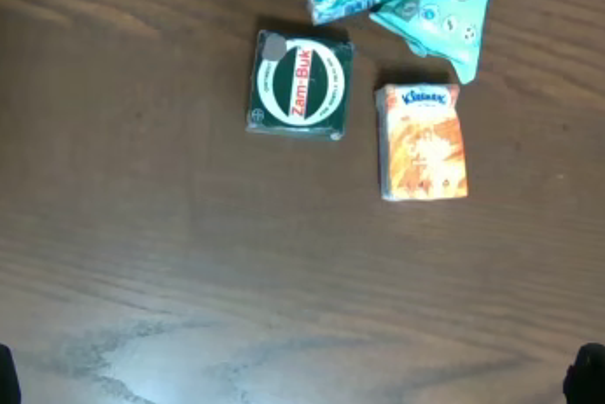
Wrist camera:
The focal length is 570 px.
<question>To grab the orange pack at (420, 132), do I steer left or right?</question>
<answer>right</answer>
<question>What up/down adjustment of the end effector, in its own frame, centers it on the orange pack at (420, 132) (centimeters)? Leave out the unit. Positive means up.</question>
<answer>-5.9</answer>
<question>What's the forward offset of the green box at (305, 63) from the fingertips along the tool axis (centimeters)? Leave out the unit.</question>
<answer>28.7</answer>
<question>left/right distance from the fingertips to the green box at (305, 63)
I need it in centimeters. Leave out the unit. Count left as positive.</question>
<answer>-1.1</answer>
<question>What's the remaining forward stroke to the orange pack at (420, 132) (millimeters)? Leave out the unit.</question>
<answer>262</answer>
